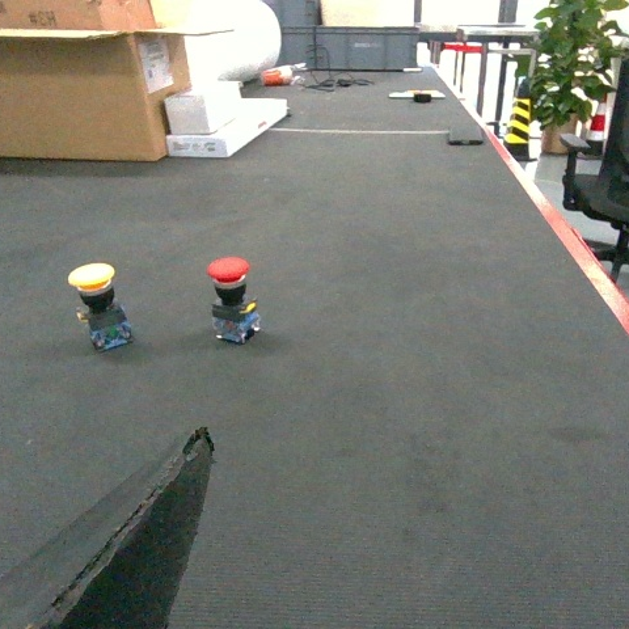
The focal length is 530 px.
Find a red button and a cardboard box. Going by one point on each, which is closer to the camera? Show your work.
Red button: at (227, 269), depth: about 48.8 cm
Cardboard box: at (260, 112), depth: about 141.4 cm
Comparison: 48.8 < 141.4
Closer: red button
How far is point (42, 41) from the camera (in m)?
1.013
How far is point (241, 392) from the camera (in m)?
0.457
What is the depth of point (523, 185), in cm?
100.9
